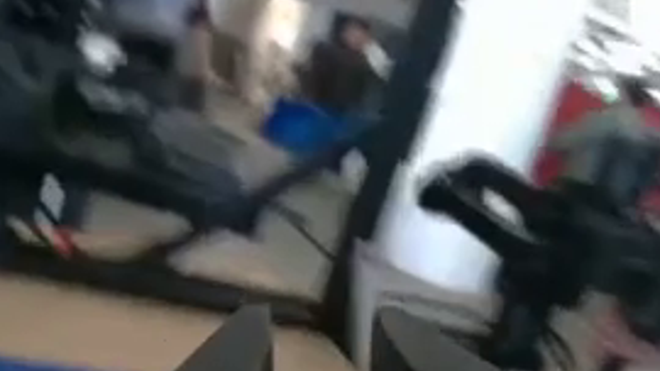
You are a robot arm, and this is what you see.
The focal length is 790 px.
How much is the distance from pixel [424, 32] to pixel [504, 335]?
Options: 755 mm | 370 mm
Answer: 370 mm
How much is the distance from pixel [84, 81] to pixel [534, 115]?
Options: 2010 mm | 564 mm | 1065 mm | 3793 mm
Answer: 3793 mm
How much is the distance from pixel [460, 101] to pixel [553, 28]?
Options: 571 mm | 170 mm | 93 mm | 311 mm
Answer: 571 mm
